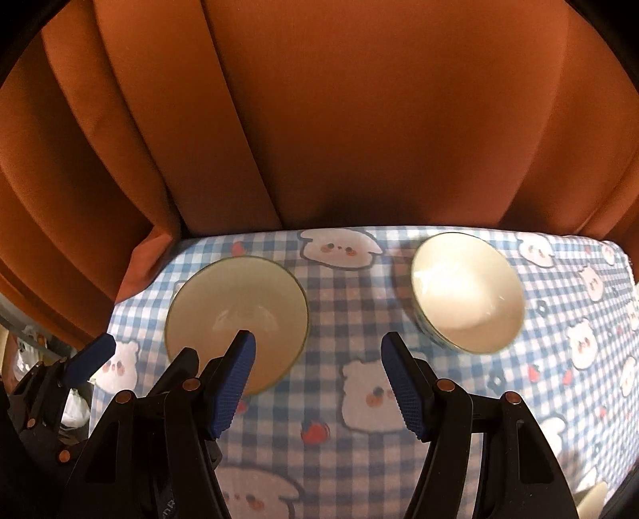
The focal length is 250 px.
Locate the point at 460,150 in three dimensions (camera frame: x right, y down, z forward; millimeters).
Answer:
(156, -135, 212)

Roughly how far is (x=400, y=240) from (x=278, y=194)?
0.17 metres

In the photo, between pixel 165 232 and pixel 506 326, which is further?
pixel 165 232

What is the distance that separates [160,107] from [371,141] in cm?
20.3

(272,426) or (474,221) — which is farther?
(474,221)

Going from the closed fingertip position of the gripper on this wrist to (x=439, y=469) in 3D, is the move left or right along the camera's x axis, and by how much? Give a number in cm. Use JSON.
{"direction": "right", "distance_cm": 2.6}

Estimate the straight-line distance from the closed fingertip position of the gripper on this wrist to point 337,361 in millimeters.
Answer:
114

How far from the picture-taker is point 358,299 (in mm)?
268

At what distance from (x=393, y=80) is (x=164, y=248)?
309 mm

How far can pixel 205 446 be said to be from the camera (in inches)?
2.01

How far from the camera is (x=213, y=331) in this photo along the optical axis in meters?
0.21

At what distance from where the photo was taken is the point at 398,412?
7.74 inches

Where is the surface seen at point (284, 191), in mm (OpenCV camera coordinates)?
(-40, -97, 277)

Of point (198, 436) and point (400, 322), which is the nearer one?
point (198, 436)

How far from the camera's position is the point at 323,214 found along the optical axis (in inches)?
12.31

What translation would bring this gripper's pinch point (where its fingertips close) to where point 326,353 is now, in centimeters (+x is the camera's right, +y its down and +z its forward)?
(0.8, 4.2, 10.6)

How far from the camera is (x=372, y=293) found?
271mm

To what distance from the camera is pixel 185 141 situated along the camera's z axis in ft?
0.59

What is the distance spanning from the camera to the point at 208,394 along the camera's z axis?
6.8 centimetres

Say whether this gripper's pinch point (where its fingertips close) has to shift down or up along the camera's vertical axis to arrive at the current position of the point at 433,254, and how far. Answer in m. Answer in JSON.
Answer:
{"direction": "up", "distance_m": 0.056}

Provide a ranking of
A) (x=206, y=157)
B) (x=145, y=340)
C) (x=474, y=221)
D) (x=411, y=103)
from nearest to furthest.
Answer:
1. (x=411, y=103)
2. (x=206, y=157)
3. (x=145, y=340)
4. (x=474, y=221)

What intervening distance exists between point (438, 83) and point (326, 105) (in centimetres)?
10.7

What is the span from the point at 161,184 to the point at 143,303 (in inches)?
6.54

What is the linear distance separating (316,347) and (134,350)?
9.12 inches

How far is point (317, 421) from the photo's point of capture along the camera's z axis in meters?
0.20

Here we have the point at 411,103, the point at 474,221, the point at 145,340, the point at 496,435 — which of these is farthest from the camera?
the point at 474,221

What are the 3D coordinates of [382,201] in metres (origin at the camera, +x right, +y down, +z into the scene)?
(0.081, -0.091, 0.293)
